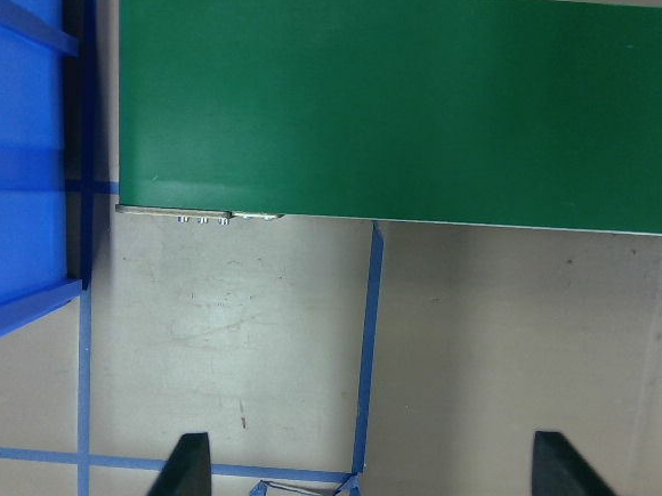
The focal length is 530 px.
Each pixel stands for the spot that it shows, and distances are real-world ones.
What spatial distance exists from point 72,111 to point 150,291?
15.6 cm

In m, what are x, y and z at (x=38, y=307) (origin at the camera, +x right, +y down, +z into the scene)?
(-0.206, 0.042, 0.373)

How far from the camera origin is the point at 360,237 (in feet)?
1.426

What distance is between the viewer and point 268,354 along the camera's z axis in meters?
0.448

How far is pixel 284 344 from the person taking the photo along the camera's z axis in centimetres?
44.7

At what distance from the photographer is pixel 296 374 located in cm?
45.0

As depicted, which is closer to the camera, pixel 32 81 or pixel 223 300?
pixel 32 81

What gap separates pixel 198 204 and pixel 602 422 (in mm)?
382

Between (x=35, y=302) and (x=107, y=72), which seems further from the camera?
(x=107, y=72)

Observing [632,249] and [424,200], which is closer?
[424,200]

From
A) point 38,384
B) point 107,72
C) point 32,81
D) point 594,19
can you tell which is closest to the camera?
point 594,19

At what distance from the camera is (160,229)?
0.435 meters

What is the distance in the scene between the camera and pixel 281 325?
1.458 feet

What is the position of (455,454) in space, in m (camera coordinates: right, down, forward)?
(0.109, 0.180, 0.457)

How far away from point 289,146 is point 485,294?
20.7 cm

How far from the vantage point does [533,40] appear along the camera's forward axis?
1.146 ft

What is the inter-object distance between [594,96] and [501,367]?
0.226 meters

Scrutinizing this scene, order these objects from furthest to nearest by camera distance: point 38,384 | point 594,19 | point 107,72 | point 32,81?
point 38,384 → point 107,72 → point 32,81 → point 594,19

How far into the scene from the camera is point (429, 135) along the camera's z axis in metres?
0.357

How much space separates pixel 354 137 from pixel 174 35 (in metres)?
0.135

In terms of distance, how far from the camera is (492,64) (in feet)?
1.154

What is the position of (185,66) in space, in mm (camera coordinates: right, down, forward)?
(-96, -120, 352)

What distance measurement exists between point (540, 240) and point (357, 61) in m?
0.210
